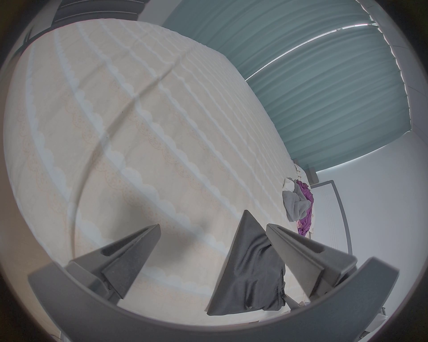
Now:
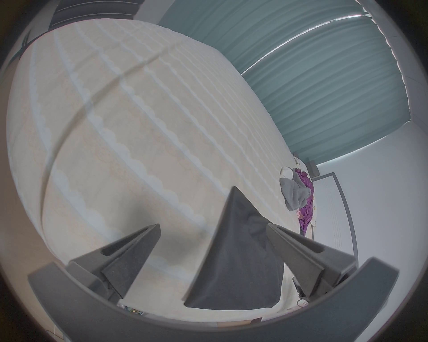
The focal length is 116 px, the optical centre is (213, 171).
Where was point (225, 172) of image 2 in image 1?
[239, 196]
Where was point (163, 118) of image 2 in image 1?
[183, 148]
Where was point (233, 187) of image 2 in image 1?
[245, 210]
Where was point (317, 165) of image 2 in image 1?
[316, 172]
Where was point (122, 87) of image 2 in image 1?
[139, 112]
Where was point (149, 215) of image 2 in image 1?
[180, 250]
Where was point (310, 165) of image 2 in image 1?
[309, 172]
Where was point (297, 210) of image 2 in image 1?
[296, 220]
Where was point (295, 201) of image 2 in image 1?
[295, 213]
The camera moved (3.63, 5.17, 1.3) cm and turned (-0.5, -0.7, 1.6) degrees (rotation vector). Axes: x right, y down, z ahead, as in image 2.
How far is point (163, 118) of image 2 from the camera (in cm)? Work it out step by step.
In image 1: (183, 148)
Lens distortion: too large to triangulate
Estimated depth: about 17.6 cm
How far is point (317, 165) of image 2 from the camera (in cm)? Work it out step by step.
In image 1: (316, 172)
Lens distortion: too large to triangulate
Estimated depth: about 144.1 cm
